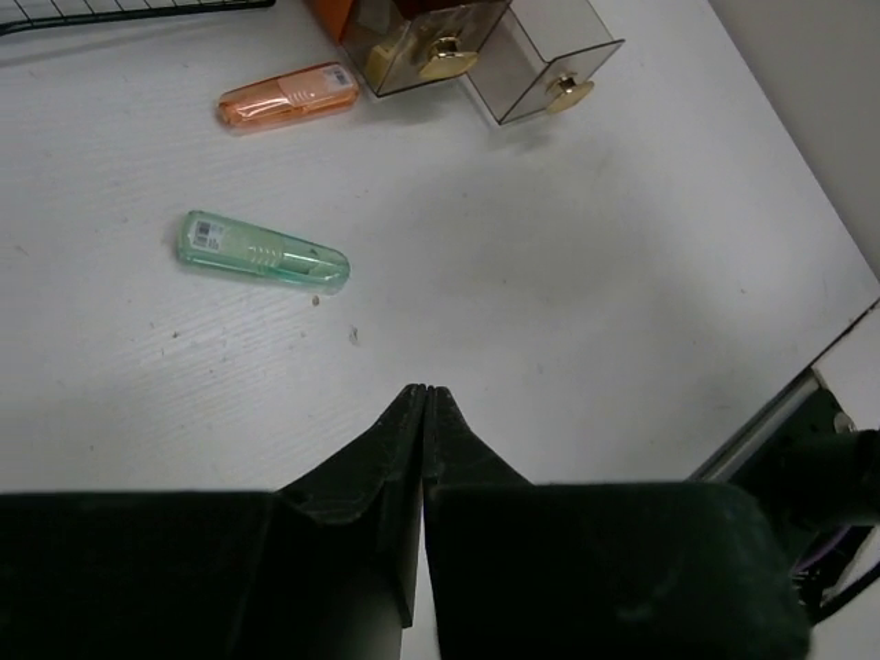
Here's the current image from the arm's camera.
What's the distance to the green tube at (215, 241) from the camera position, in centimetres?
26.0 centimetres.
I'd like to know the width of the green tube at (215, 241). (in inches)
1.0 inches.
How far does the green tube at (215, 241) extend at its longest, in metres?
0.084 metres.
